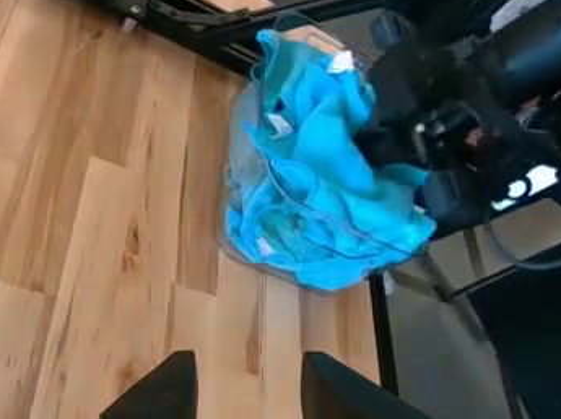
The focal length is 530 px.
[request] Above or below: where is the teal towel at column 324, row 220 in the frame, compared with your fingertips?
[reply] above
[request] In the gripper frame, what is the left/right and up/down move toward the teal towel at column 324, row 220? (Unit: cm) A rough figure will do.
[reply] 8 right; 4 down
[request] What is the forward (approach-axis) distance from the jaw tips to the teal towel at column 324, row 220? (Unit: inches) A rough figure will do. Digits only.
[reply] 13
